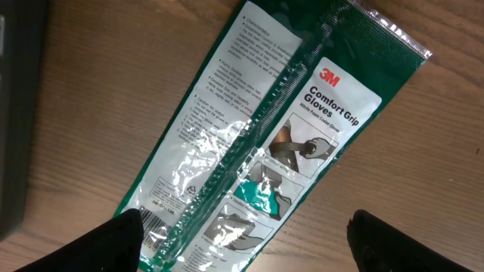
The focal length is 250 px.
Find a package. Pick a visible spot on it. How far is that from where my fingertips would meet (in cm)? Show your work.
Where the fingertips would meet: pixel (241, 223), depth ≈ 9.5 cm
Package: pixel (311, 61), depth ≈ 17.9 cm
Ahead = object depth - fingertip depth = 17.9 - 9.5 = 8.4 cm
Right of the fingertips ≈ 5.1 cm
Down from the fingertips ≈ -8.9 cm
Distance = √(ahead² + right² + down²) = √(8.4² + 5.1² + (-8.9)²) = 13.3 cm
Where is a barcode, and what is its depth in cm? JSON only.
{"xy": [156, 229], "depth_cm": 22.4}
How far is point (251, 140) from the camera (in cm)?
19.4
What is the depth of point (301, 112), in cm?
18.7
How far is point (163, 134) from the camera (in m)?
0.21
